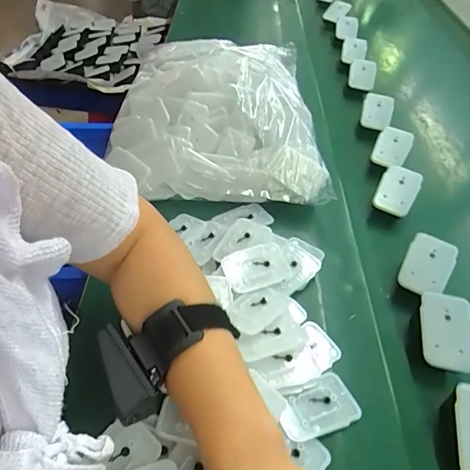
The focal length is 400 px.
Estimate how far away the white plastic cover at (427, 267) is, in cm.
42.1
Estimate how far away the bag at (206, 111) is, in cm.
57.0
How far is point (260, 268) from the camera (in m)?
0.42
